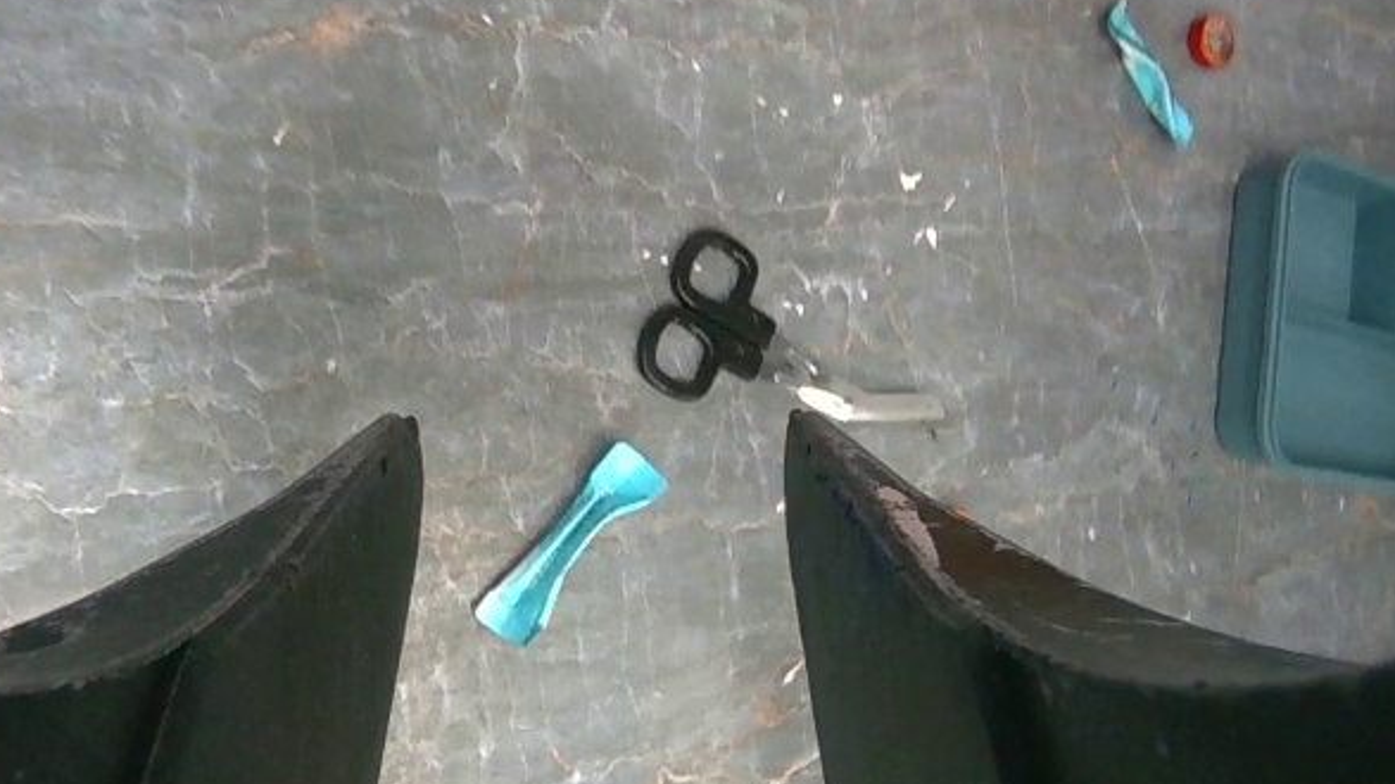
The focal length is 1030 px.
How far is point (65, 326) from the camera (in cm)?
28.6
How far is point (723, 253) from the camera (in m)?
0.377
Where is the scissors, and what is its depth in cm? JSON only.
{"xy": [726, 324], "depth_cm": 37.3}
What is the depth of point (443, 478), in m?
0.331
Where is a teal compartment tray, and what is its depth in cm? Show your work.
Location: (1370, 340)
Edges: (1358, 482), (1385, 179)
Size in pixels = sqrt((1385 - 1358)**2 + (482 - 179)**2) = 304 px
Actual size ~ 16.1 cm
Distance from the camera = focal length * actual size / size in pixels = 1030 * 16.1 / 304 = 54.5 cm
